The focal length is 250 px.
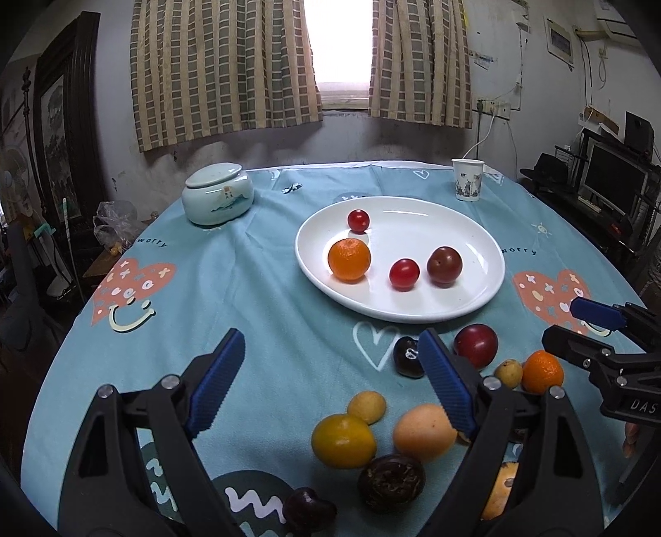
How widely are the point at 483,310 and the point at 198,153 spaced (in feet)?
4.047

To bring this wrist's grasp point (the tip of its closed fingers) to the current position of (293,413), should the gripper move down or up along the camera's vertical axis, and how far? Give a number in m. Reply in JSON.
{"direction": "down", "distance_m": 0.077}

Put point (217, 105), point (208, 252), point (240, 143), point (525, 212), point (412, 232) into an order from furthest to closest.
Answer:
point (240, 143), point (217, 105), point (525, 212), point (412, 232), point (208, 252)

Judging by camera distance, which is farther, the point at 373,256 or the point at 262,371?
the point at 373,256

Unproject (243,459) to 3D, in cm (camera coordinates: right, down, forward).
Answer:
(-6.1, 13.7, 12.9)

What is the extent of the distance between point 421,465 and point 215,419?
5.84 inches

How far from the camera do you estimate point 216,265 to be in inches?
12.08

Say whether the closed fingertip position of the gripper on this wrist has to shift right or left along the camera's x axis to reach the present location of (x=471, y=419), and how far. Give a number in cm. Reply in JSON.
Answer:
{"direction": "right", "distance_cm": 4.4}

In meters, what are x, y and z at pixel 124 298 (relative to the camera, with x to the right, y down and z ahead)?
(-0.270, 0.048, 0.250)

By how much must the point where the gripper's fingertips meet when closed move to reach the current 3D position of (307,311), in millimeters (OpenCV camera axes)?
(-22, 14, 116)

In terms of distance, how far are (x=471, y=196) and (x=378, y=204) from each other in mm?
227

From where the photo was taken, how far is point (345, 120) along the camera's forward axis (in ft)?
3.194

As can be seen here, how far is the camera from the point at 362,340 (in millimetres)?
217

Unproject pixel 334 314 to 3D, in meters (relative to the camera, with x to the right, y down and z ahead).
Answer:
(0.004, 0.051, 0.242)

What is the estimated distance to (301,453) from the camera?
13.7 centimetres

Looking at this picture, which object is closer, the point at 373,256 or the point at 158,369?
the point at 158,369

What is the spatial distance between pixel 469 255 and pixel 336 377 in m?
0.235

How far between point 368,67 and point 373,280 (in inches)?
40.61

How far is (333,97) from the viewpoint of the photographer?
0.921m

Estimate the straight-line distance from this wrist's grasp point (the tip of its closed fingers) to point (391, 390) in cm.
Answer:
9.4

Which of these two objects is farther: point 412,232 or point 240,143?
point 240,143

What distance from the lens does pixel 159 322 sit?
0.227m

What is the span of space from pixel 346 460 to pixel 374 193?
1.476 feet

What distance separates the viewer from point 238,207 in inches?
16.02

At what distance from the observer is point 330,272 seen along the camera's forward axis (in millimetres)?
285

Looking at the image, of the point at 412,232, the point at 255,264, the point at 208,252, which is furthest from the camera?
the point at 412,232

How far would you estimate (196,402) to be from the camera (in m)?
0.063
